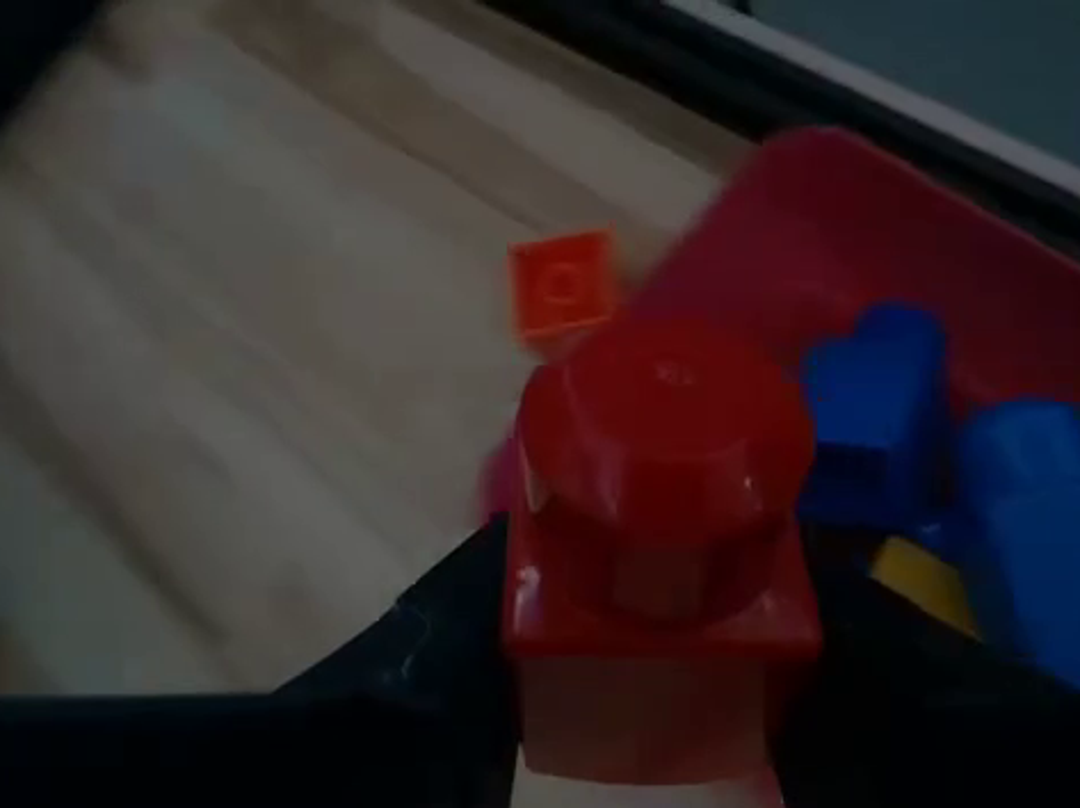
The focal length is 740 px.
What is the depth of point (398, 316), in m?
0.27
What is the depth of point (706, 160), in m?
0.25
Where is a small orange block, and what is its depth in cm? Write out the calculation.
Location: (562, 284)
Opposite edges: (513, 304), (619, 285)
Apparent size = √((619 - 513)² + (304 - 285)²) = 108 px
Physical size ≈ 3.3 cm
Depth = focal length · physical size / apparent size = 740 · 3.3 / 108 = 22.6 cm
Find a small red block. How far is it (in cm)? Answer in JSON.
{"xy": [665, 514], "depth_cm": 6.2}
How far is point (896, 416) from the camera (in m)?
0.17
